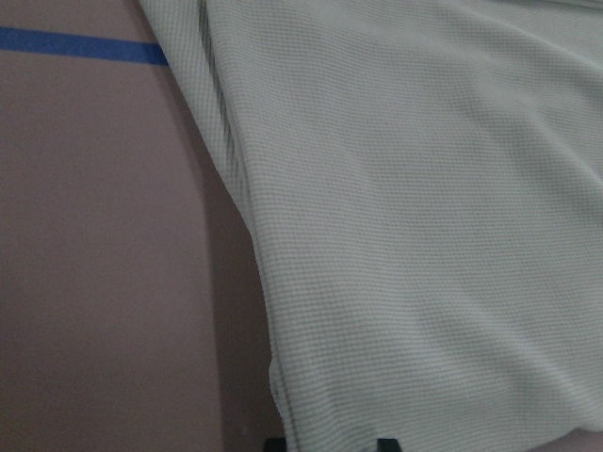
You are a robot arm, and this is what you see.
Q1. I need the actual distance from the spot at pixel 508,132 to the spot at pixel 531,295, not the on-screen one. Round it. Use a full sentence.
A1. The spot at pixel 508,132 and the spot at pixel 531,295 are 0.08 metres apart.

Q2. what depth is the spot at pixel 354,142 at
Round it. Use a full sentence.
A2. Looking through the camera, the spot at pixel 354,142 is about 0.20 metres away.

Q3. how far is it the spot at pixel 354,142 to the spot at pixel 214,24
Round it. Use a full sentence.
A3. The actual distance between the spot at pixel 354,142 and the spot at pixel 214,24 is close to 0.08 metres.

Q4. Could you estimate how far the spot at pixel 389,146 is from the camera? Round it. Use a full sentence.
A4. The spot at pixel 389,146 has a depth from the camera of 0.20 metres.

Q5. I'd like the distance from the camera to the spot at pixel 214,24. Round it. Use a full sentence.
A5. The distance between the lens and the spot at pixel 214,24 is 0.19 metres.

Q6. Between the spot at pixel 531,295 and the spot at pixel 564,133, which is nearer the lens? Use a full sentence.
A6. Of the spot at pixel 564,133 and the spot at pixel 531,295, the one in front from the camera's view is the spot at pixel 531,295.

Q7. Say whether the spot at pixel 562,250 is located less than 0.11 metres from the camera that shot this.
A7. No

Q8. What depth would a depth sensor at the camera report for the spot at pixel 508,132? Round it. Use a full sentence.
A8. The spot at pixel 508,132 lies at roughly 0.23 metres from the camera.

